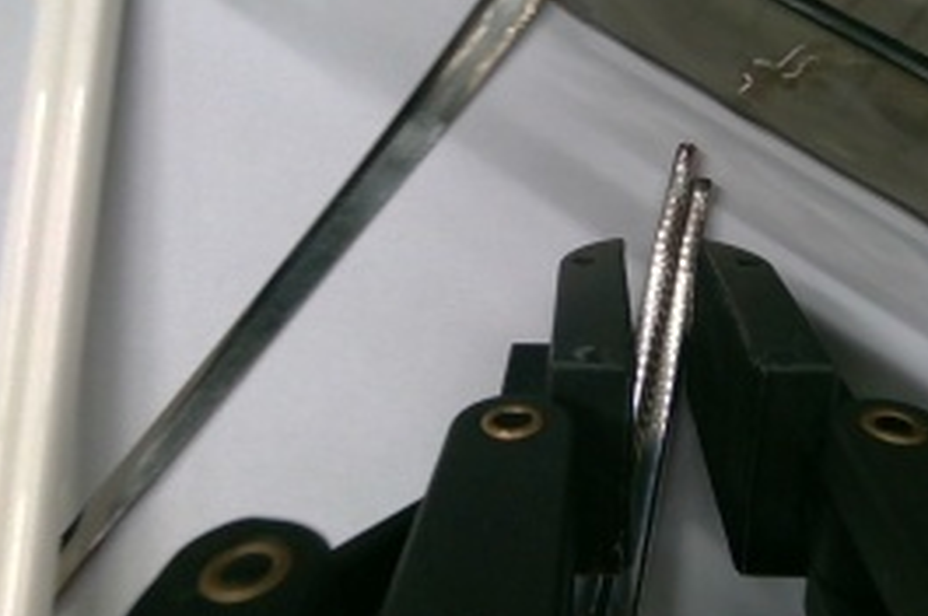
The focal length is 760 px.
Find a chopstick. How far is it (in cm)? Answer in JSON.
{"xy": [5, 582], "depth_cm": 9.7}
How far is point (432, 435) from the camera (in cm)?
11.0
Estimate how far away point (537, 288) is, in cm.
11.8
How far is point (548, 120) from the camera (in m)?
0.130
